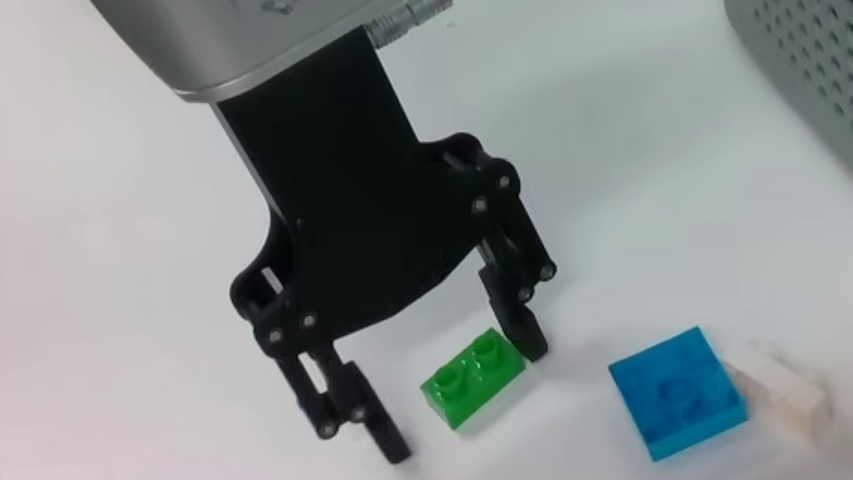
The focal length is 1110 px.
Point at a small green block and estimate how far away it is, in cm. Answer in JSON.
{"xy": [458, 390], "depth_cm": 35.3}
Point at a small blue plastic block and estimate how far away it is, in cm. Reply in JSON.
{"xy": [679, 394], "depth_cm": 33.4}
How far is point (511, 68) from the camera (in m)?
0.489
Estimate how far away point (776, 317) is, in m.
0.356
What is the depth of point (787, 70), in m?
0.407
